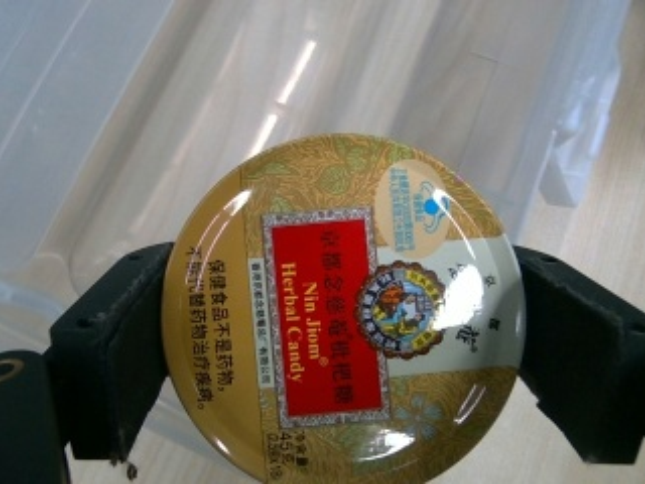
[request] how far is point column 424, row 99 from point column 261, row 212 in real life
A rough figure will do.
[reply] 8 inches
[request] Would you say the round candy tin at pixel column 343, row 303 sits under 1 inch away from the camera? Write 1 for yes and 0 for no.
[reply] 0
